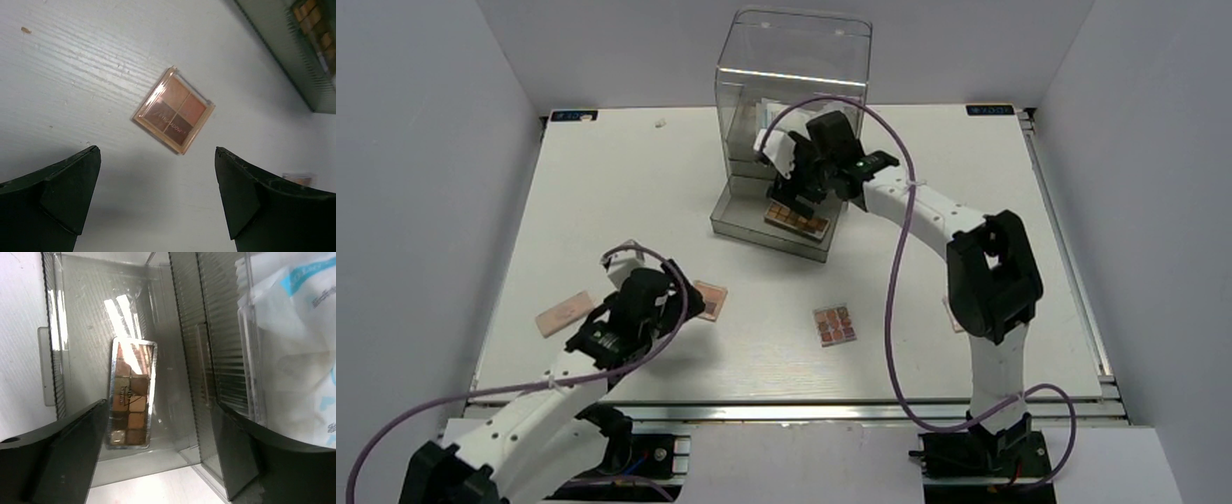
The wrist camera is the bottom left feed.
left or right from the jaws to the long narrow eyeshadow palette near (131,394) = Left
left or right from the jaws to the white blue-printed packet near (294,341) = Right
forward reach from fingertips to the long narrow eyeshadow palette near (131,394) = 5.9cm
